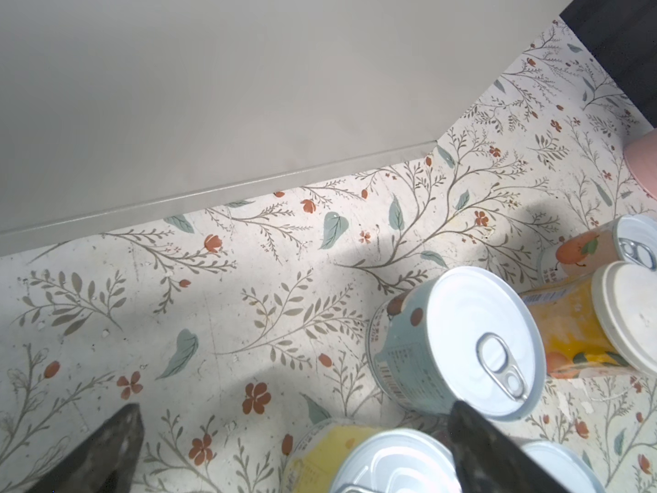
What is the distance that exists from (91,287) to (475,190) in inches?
12.69

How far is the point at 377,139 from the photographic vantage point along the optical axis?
0.23 meters

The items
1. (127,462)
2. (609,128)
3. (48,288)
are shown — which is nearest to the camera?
(127,462)

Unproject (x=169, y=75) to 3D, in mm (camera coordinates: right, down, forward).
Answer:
(-60, -60, 109)

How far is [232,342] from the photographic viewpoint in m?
0.18

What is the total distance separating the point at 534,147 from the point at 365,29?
32.5 cm

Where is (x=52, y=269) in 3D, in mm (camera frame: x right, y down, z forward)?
(-157, 12, 159)

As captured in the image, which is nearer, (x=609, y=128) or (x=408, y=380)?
(x=408, y=380)

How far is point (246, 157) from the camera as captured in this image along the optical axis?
177mm

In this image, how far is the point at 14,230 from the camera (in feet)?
0.46

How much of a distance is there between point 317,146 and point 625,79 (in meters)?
0.64

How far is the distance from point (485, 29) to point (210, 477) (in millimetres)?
264

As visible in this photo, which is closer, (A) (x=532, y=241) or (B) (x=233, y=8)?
(B) (x=233, y=8)

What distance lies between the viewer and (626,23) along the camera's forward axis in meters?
0.55

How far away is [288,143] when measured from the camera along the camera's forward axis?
0.607 ft

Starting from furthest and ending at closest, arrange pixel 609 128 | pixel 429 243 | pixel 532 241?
1. pixel 609 128
2. pixel 532 241
3. pixel 429 243

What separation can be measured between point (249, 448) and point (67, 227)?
153 mm

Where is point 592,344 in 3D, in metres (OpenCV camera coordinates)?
(0.161, 0.056, 0.212)

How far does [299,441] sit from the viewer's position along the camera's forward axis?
17.7cm

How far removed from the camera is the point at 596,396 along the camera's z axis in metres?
0.27

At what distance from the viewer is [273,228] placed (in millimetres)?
220

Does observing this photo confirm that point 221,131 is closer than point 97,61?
No

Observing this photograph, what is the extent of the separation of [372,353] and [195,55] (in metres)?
0.18
